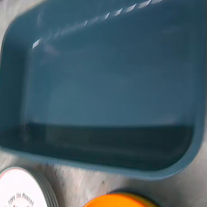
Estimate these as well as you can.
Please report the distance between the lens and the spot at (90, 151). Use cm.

~33.4 cm

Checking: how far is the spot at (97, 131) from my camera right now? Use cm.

~34.0 cm

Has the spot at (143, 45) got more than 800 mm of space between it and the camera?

no

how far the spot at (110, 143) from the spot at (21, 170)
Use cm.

~17.7 cm

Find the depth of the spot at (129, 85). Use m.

~0.330 m

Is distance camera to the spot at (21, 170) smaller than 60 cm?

yes

